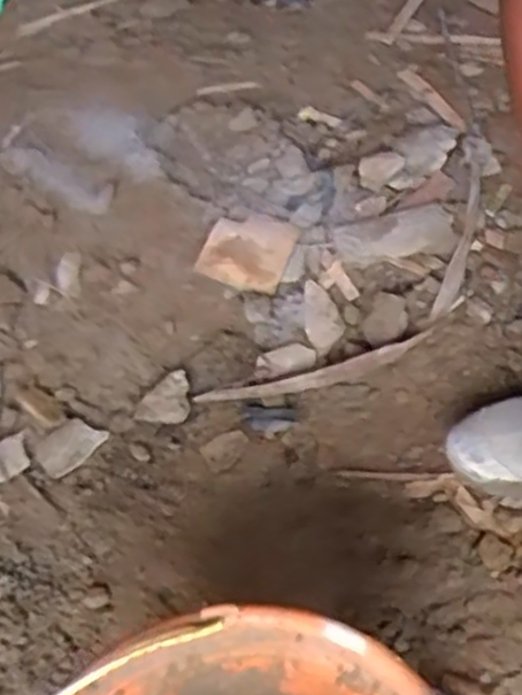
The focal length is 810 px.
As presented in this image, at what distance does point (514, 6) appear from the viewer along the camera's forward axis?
1.328ft

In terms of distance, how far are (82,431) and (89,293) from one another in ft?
0.615

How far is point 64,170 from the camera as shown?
1.117m

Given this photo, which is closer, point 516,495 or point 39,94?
point 516,495

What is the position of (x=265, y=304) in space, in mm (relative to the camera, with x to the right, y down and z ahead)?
(5, -51, 974)

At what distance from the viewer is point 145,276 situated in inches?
40.23

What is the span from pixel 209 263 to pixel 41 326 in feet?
0.729

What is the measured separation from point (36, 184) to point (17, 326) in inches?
9.33

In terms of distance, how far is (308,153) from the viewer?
3.598 feet

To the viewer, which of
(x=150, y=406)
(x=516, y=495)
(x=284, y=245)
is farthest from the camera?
(x=284, y=245)

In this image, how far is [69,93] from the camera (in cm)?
119.5

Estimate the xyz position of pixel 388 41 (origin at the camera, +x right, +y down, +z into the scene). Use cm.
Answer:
(19.5, -46.9, 122.8)

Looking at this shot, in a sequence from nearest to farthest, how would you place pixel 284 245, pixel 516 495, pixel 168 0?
pixel 516 495 → pixel 284 245 → pixel 168 0

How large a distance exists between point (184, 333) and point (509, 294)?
394 millimetres

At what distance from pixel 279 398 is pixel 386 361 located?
0.129 meters

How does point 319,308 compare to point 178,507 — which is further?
point 319,308

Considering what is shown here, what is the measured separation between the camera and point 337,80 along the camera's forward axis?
3.825ft

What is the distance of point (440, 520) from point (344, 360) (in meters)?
0.204

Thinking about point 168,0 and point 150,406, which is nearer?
point 150,406

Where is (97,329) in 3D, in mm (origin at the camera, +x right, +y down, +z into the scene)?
(-203, -23, 1002)

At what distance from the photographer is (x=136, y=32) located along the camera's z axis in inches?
49.49

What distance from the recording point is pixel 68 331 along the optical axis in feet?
3.286

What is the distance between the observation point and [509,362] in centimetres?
92.7
